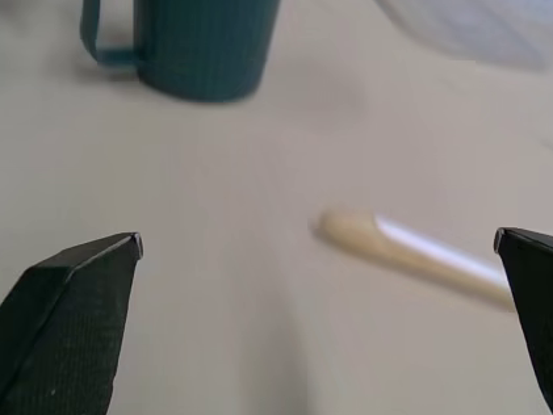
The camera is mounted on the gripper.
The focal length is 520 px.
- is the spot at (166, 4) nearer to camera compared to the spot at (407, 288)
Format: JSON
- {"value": false}
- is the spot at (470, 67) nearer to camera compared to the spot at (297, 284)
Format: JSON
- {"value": false}
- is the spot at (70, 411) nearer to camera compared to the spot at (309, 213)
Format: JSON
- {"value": true}
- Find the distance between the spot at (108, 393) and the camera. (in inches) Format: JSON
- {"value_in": 3.3}
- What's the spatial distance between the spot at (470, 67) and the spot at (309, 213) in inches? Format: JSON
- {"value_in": 9.9}
